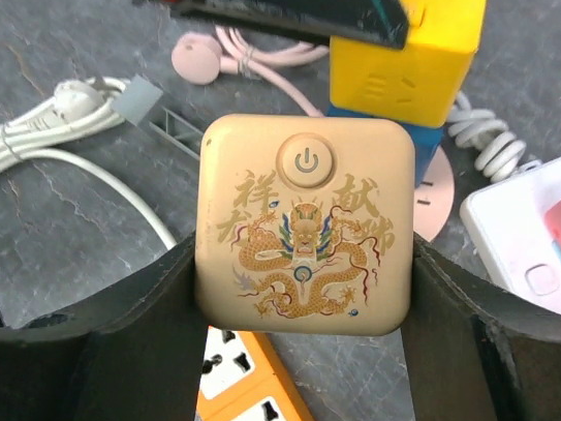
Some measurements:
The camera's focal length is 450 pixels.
### Would lifting the blue cube socket straight up in the picture leave it on the left side of the image?
no

### Seen from the camera, in which direction would pushing the blue cube socket sideways never bring it nearer to the beige dragon adapter: right or left?
right

### In a top-to-bottom list of what's in the photo, would the beige dragon adapter be placed ahead of the blue cube socket?
no

### If a level laser beam moves upward across the image from its bottom, which of the beige dragon adapter or the blue cube socket does it cross first?
the beige dragon adapter

### Using a camera frame where z increases straight out from the lens, is the z value of the beige dragon adapter larger than that of the blue cube socket?
no

